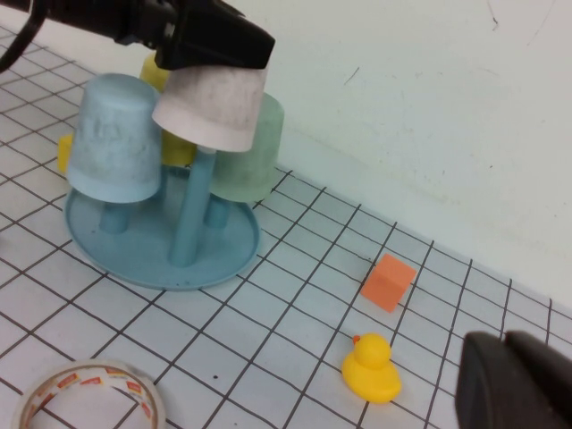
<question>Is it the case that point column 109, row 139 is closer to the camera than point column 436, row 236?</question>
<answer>yep</answer>
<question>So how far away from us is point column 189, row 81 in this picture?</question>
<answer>339 millimeters</answer>
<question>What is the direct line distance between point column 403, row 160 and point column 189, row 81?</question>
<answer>293 millimeters</answer>
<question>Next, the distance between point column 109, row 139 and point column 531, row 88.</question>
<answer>366 millimeters</answer>
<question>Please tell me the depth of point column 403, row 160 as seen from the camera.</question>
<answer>564 millimeters</answer>
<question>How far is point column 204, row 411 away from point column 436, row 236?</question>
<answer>338 millimeters</answer>
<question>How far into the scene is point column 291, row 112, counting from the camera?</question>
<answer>585 millimeters</answer>
